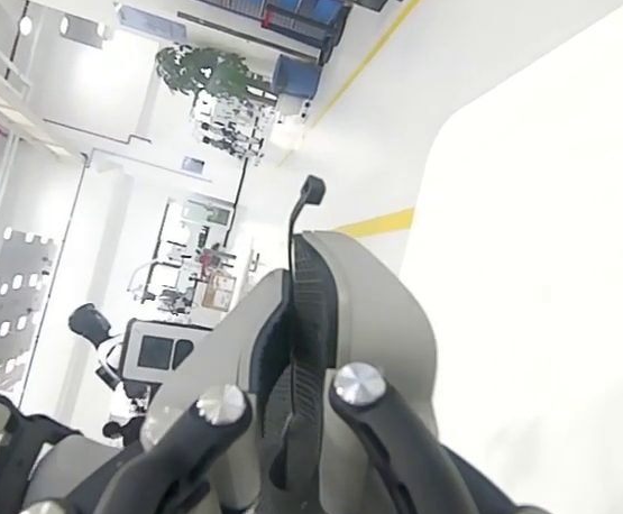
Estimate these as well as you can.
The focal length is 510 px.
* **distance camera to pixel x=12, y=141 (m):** 7.03
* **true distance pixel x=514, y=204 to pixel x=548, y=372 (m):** 0.15
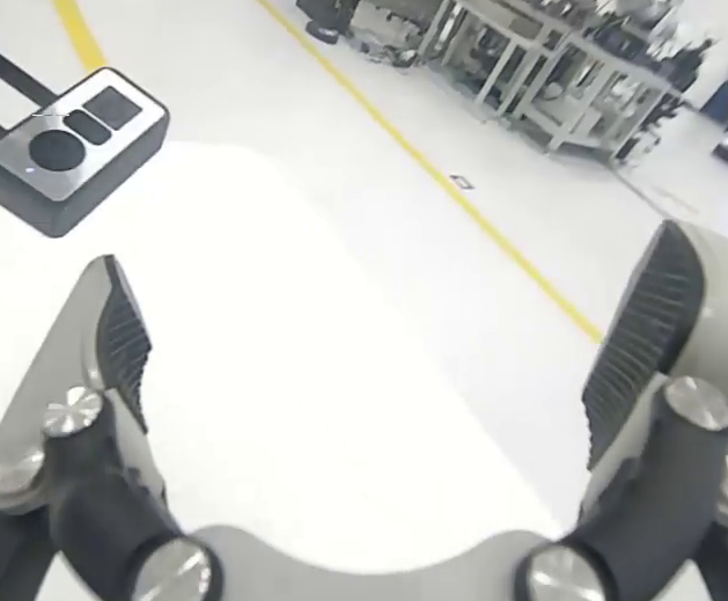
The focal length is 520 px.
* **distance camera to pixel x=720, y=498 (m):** 0.07
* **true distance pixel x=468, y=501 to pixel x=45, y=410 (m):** 0.43
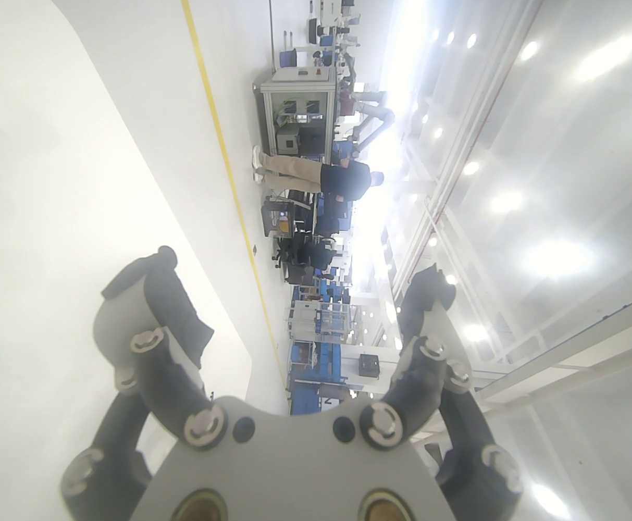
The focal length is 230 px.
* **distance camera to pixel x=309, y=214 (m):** 3.63
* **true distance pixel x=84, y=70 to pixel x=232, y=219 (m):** 2.13
